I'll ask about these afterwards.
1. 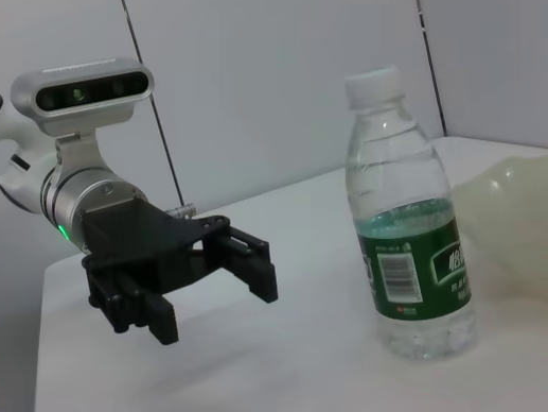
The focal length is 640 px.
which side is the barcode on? right
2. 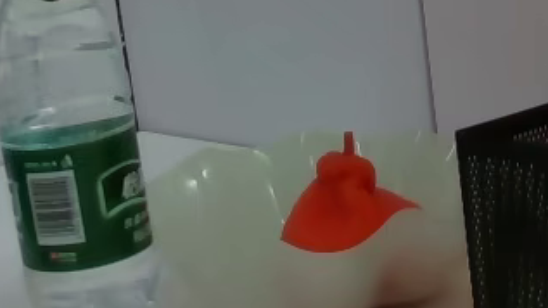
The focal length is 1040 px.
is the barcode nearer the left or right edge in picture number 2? left
